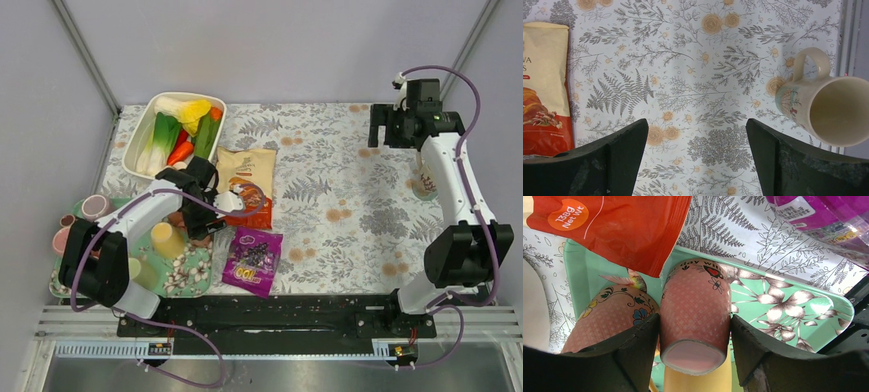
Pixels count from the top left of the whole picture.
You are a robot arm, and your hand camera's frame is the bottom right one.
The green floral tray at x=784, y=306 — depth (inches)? About 8.0 inches from the camera.
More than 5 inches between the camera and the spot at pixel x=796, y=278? yes
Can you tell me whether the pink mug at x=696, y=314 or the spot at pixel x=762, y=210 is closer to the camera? I'd say the pink mug at x=696, y=314.
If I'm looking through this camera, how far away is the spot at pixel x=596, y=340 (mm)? Its depth is about 145 millimeters.
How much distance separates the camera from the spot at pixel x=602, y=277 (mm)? Approximately 191 millimeters.
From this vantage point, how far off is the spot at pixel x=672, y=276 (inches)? That's 6.0 inches.
